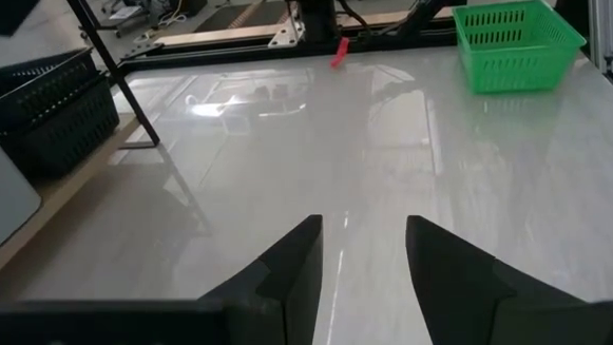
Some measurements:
Prompt: Would turning the camera left reduce the error in centring the black basket at column 37, row 83?
Response: yes

Prompt: If the black basket at column 37, row 83 were slid sideways to the nearer side edge of the photo, which edge would it reach, left or right?
Response: left

Prompt: If I add a logo on one half, which half keeps it off the green basket at column 517, row 56, right or left?
Response: left

